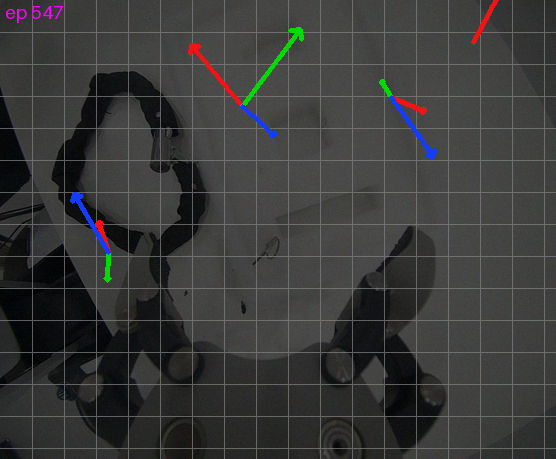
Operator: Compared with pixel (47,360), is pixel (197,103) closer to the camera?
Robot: Yes.
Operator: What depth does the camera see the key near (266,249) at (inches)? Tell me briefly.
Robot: About 8.2 in from the camera.
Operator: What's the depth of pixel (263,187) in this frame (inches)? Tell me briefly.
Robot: Around 8.2 in.
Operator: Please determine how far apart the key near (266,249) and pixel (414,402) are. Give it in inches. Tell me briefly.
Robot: Roughly 6.2 in in a straight line.
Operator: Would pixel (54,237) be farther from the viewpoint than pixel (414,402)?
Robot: Yes.
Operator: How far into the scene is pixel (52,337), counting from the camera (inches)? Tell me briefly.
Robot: It's 19.4 in away.
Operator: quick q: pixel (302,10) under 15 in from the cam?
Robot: Yes.
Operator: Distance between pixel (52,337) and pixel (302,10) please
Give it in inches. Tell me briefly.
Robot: About 32.4 in.
